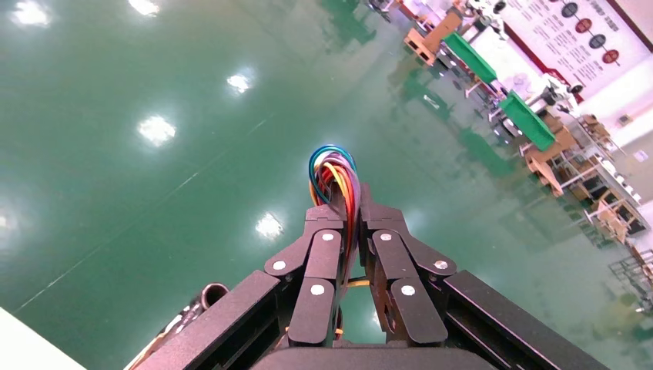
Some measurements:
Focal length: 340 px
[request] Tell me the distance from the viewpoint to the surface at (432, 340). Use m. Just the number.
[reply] 0.074
